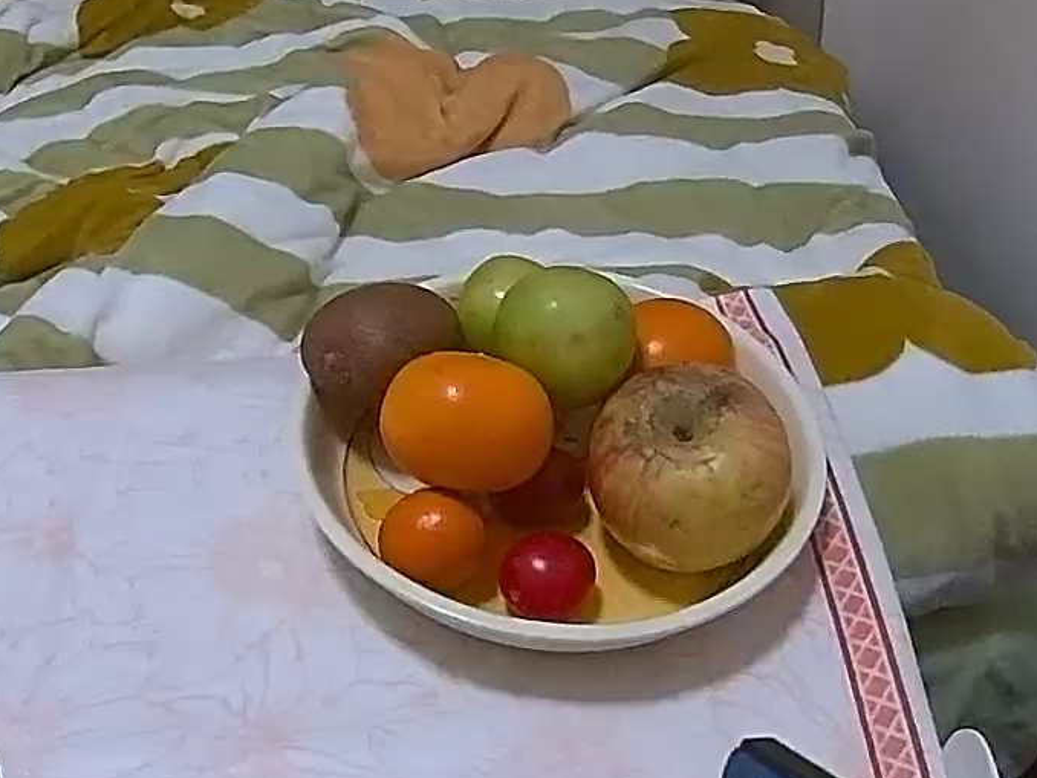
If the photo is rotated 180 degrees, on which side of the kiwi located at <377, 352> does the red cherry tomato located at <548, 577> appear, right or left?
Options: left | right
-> left
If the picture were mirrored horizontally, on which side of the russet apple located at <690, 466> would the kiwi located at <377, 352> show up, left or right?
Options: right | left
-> right
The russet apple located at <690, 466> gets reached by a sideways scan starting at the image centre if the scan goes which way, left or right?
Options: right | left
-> right
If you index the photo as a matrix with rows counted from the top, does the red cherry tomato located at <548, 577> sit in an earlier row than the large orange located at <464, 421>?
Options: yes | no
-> no
